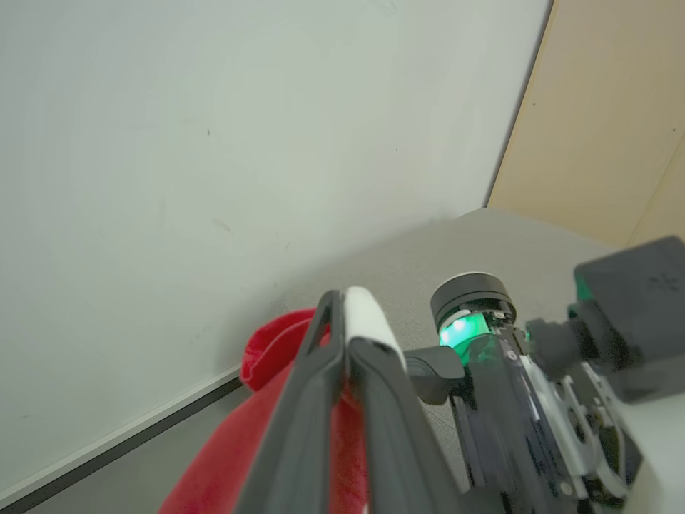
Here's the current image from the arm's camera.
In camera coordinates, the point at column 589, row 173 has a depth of 119 cm.
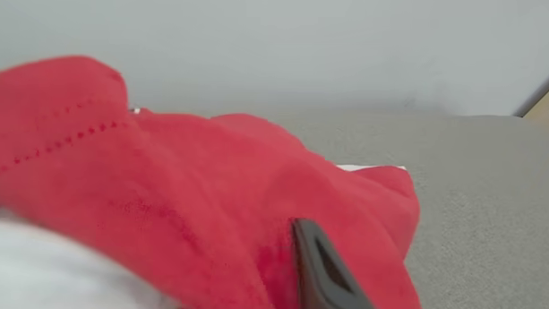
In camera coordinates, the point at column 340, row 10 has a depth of 49 cm.
